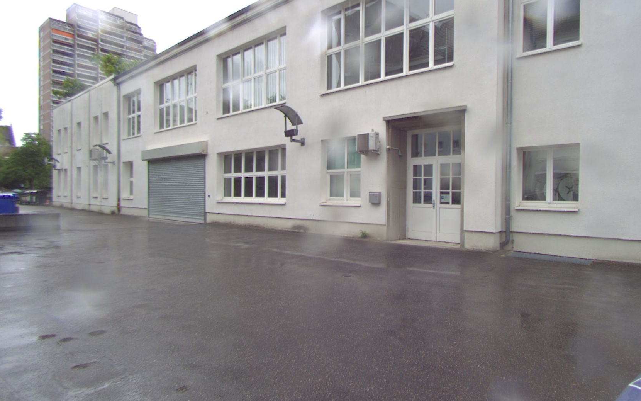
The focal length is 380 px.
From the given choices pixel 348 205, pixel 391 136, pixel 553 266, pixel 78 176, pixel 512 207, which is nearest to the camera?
pixel 553 266

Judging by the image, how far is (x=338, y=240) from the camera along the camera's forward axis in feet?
40.2

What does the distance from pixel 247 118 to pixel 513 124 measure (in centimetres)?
1031

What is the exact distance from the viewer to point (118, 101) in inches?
1001

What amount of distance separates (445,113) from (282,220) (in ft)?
23.6

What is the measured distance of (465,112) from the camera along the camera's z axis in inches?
382

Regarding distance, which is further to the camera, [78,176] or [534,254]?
[78,176]

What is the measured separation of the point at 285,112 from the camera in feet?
43.7

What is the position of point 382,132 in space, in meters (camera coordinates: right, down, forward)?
(1.85, -1.95, 11.32)

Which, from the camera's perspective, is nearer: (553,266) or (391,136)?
(553,266)

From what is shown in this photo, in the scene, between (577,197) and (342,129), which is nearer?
(577,197)

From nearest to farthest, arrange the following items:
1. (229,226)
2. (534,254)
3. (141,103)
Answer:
(534,254) → (229,226) → (141,103)

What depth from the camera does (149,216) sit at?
886 inches

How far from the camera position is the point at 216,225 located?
16.1 metres

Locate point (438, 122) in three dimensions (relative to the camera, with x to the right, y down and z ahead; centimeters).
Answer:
(333, -212, 1063)

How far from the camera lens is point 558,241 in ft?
28.6

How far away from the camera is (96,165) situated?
28980 mm

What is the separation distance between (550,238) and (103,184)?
27979 millimetres

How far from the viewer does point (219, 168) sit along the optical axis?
17.7 meters

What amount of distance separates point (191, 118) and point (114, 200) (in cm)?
1002

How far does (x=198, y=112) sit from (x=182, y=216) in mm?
5112

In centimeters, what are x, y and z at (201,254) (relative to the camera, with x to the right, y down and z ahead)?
(-283, 123, 928)

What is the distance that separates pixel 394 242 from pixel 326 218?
2.92 metres
